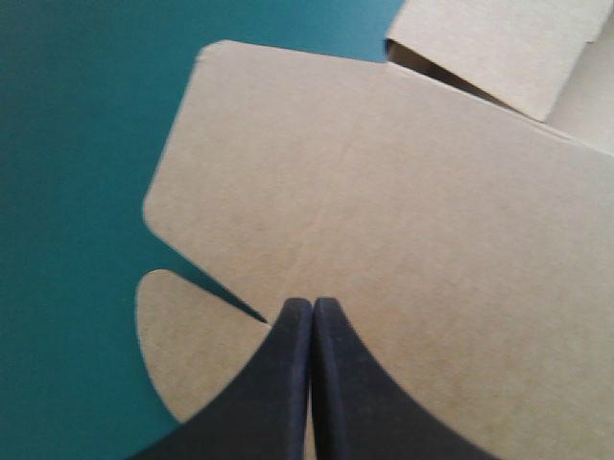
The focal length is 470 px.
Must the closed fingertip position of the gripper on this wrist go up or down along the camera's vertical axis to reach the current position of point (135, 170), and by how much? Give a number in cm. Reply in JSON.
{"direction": "up", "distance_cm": 6.4}

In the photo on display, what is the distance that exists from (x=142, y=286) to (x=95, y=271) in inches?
2.37

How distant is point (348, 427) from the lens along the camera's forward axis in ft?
0.22

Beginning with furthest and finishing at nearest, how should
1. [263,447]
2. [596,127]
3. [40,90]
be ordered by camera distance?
[40,90], [596,127], [263,447]

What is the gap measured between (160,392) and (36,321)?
0.437 ft

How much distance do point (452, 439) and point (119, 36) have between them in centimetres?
46.5

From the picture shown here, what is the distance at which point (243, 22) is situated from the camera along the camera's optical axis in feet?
1.37

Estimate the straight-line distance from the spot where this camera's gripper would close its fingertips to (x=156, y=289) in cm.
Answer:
24.3

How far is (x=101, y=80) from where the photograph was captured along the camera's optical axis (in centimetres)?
43.3

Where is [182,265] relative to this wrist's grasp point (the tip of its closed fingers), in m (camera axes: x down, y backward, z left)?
(0.013, -0.243, 0.096)

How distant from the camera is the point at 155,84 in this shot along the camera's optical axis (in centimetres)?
41.9

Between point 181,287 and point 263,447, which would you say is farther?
point 181,287

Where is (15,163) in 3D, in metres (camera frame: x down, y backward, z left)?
(-0.040, -0.429, 0.260)

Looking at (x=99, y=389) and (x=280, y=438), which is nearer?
(x=280, y=438)

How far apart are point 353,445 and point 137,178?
0.37 metres

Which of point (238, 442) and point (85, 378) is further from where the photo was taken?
point (85, 378)

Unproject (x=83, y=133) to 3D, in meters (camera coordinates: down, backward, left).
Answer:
(-0.065, -0.421, 0.196)

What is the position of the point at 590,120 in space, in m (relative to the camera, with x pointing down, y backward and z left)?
(-0.060, -0.326, -0.194)

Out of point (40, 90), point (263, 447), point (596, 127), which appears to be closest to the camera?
point (263, 447)

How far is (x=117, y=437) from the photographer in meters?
0.34

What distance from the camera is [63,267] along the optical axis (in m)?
0.39

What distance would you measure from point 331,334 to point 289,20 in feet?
1.19

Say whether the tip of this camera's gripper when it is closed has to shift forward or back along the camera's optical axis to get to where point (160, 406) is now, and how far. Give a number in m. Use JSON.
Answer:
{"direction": "forward", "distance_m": 0.220}

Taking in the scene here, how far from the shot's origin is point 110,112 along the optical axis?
42.1cm

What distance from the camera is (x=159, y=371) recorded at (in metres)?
0.33

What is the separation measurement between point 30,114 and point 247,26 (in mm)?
217

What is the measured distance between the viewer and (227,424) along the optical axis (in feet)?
0.22
